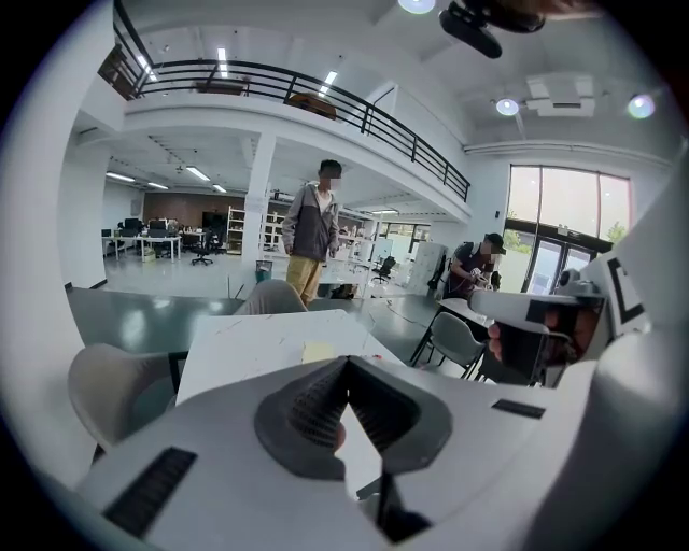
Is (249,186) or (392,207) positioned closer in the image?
(249,186)

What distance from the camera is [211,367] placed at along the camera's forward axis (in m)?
0.35

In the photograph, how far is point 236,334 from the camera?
0.51m

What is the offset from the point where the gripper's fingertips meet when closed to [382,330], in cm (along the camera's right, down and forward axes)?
(52.4, 71.8, 206.7)

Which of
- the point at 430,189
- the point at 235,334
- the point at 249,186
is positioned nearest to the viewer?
the point at 235,334

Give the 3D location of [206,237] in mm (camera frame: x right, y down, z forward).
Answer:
(-4244, -1191, 4022)

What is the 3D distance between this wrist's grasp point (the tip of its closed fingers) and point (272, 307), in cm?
97.8

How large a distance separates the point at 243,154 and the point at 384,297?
415.1 centimetres

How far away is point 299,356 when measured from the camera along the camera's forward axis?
489 millimetres

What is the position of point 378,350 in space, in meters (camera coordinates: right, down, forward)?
(0.133, 0.295, 0.603)

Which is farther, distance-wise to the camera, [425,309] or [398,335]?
[425,309]

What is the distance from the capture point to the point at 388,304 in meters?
3.25

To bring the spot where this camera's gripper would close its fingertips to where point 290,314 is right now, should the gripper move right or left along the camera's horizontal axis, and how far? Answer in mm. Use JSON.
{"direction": "left", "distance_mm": 264}

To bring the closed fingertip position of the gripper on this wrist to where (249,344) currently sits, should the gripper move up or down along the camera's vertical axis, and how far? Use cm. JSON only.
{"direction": "down", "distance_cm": 18.0}

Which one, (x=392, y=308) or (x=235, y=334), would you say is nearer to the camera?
(x=235, y=334)

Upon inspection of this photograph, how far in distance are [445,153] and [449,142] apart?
1.564 ft

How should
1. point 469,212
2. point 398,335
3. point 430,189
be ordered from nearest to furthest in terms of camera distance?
point 398,335, point 430,189, point 469,212

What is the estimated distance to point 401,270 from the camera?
532.1 centimetres

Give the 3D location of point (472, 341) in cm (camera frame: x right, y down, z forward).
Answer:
(87.5, 45.3, 90.4)

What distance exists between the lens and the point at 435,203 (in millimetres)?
3238

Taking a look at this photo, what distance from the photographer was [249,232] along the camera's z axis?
1.88m

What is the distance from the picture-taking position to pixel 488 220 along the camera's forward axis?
3.47 metres

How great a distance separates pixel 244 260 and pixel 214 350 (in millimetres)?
1838

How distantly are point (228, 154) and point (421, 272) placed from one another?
5.66m

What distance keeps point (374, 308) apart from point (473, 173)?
504.0 cm

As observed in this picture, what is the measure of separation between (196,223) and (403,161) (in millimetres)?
5987

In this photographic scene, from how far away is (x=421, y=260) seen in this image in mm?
4628
